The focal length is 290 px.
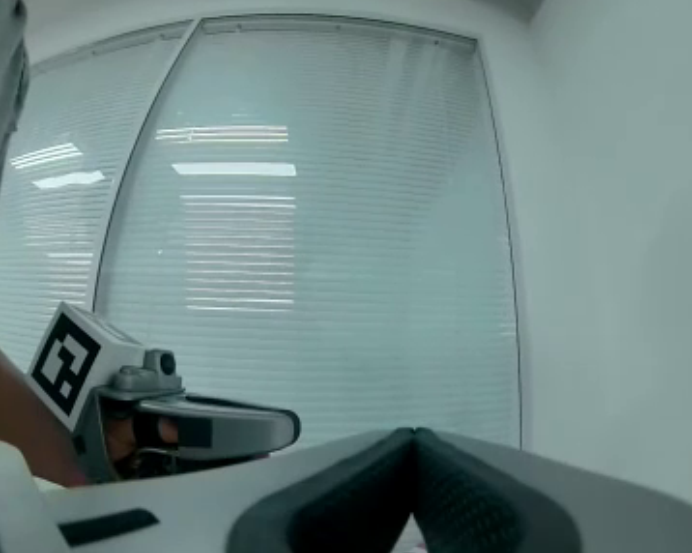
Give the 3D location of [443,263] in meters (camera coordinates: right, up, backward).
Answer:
(0.236, 0.032, -0.687)

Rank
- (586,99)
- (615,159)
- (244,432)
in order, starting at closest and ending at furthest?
(244,432), (615,159), (586,99)

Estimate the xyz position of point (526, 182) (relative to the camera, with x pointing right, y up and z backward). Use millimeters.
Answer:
(519, 286, -735)

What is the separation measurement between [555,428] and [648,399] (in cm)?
25.0

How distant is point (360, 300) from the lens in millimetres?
668

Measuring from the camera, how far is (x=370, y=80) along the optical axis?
83.5 centimetres

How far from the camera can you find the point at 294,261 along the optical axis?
0.69m

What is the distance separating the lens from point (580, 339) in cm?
62.1

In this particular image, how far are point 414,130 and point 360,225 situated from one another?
1.128 feet

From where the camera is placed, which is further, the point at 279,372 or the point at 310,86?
the point at 310,86

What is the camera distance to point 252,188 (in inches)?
29.18

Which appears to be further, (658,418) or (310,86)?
(310,86)

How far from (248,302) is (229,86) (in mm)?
686

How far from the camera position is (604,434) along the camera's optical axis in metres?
0.54

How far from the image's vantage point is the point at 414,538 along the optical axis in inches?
20.58

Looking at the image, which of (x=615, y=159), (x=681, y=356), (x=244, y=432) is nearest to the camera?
(x=244, y=432)

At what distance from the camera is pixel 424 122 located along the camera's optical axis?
79.4 centimetres

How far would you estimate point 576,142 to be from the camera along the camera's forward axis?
2.403ft

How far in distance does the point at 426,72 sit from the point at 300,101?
430 millimetres

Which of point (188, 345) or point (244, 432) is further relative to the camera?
point (188, 345)

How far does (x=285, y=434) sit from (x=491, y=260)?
684 mm

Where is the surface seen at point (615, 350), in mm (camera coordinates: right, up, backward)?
(705, -198, -557)

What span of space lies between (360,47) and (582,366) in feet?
4.04
